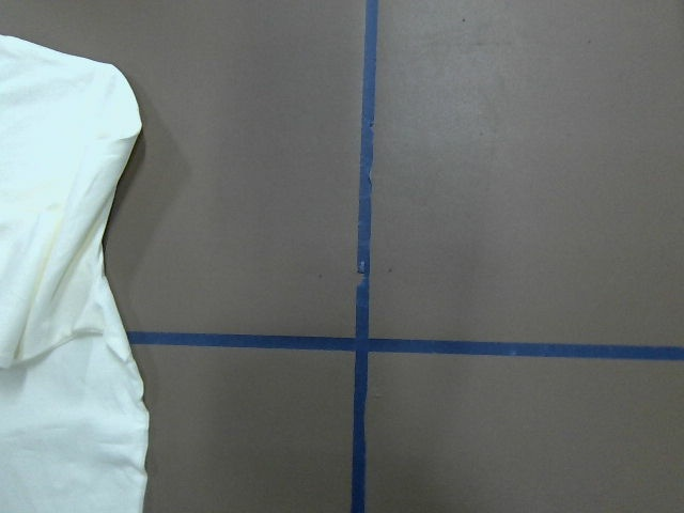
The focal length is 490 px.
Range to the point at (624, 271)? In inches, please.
About 14.3 in.
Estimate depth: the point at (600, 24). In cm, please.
About 39.1 cm.
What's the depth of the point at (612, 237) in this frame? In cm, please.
About 36.8 cm.
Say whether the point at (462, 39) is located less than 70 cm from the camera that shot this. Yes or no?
Yes.
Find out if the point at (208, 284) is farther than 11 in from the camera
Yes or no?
Yes.
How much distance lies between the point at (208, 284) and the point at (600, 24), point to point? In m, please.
About 0.374 m.
